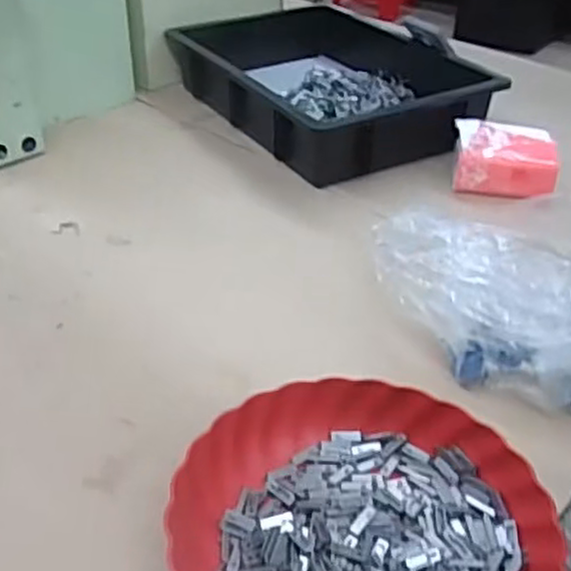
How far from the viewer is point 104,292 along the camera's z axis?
2.355ft

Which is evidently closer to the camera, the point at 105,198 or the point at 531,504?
the point at 531,504

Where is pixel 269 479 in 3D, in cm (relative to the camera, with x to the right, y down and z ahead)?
(-1.2, 14.4, 52.6)

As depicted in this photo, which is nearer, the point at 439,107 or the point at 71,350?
the point at 71,350

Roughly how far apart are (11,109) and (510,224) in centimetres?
63.4

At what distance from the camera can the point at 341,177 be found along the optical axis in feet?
2.978

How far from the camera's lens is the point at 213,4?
46.52 inches

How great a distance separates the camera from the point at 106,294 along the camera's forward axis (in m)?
0.715

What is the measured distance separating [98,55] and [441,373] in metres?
0.743

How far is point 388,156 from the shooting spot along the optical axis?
91.6 centimetres

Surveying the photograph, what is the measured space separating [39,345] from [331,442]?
29.0 centimetres

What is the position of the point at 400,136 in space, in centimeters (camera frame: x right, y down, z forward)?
(14.4, -18.7, 91.5)

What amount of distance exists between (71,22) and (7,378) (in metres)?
0.604

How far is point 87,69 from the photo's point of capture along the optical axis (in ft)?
3.516

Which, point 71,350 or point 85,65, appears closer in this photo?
point 71,350

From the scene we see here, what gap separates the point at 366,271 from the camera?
2.439 feet

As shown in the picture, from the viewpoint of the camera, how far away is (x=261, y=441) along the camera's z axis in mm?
546

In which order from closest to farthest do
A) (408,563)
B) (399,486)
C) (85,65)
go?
(408,563) → (399,486) → (85,65)

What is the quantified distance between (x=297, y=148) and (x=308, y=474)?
1.619 ft

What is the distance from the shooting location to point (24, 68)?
91.3cm

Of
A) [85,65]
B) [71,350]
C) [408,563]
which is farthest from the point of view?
[85,65]

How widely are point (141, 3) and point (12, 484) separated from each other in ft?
2.654

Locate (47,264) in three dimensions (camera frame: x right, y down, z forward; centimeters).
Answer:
(-25.6, -2.2, 75.9)
